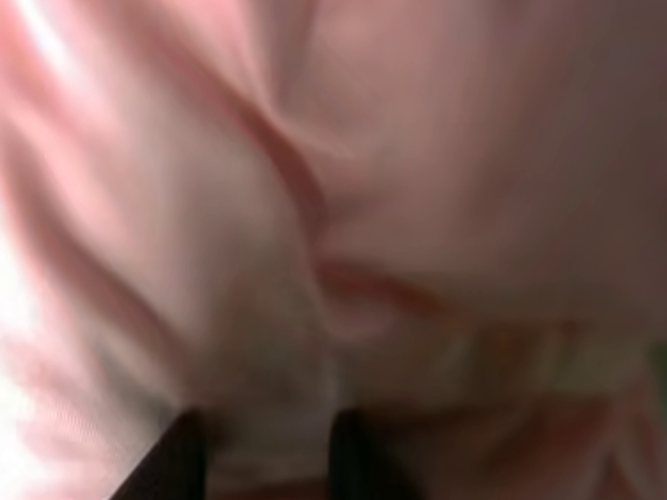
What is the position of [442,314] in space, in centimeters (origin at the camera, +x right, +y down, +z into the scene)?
(1.7, 1.1, 9.6)

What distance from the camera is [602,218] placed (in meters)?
0.095

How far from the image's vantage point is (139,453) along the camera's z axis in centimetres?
9.6

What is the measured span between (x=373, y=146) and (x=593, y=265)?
40mm

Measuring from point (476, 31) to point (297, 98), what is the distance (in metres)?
0.028

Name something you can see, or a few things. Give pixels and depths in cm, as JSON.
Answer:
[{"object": "pink garment", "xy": [415, 162], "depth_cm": 9.0}]

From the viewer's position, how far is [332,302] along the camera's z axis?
0.093 meters

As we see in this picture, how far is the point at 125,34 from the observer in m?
0.082

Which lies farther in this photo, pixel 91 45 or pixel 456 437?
pixel 456 437

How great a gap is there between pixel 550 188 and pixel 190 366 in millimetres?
64

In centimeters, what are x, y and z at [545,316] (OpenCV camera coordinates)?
(3.4, 1.1, 9.8)

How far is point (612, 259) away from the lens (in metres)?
0.096

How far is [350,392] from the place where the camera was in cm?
9.7

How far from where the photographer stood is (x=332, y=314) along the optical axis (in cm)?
9.3

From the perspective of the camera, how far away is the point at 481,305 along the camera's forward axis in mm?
96

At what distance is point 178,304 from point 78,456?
1.37 inches
